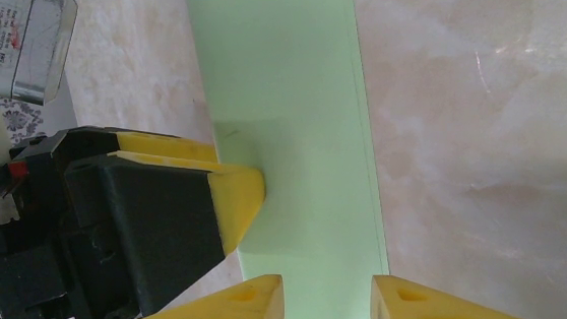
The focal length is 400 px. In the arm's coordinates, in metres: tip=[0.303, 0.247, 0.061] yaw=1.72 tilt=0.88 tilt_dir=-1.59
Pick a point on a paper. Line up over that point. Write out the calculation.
Paper: pixel (295, 100)
Where the gripper would land: (450, 224)
Gap right in the picture ≈ -0.077 m
Gap up in the picture ≈ 0.028 m
Picture right, in the arm's axes = (cos(yaw), sin(yaw)) = (cos(1.72), sin(1.72)) = (-0.149, 0.989)
Picture up, in the arm's axes = (-sin(yaw), cos(yaw)) = (-0.989, -0.149)
Move = gap right × picture right + gap up × picture up = -0.077 × (-0.149, 0.989) + 0.028 × (-0.989, -0.149) = (-0.016, -0.080) m
Goal = tip + move = (0.303, 0.247) + (-0.016, -0.080) = (0.287, 0.167) m
Length of the move = √((-0.016)² + (-0.080)²) = 0.082 m
Lined up before moving (within 0.02 m)? 0.082 ≥ 0.02, so no
